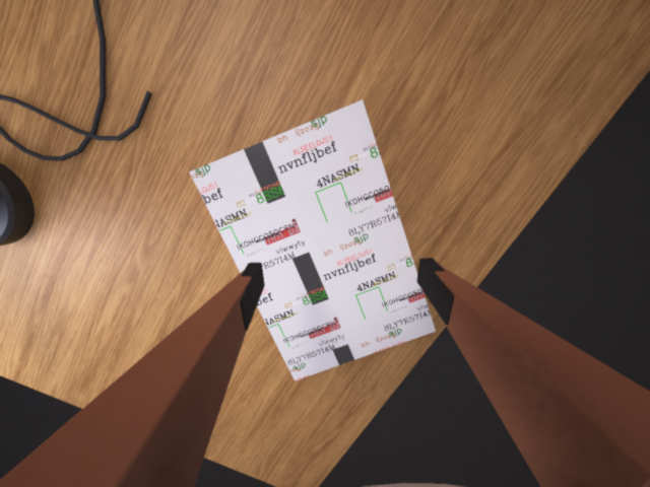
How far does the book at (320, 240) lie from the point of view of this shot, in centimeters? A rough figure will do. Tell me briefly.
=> Maybe 24 centimetres.
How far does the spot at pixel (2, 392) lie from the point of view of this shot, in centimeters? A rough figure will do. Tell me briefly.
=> Maybe 102 centimetres.
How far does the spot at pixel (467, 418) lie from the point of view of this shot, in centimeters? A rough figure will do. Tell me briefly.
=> Maybe 113 centimetres.
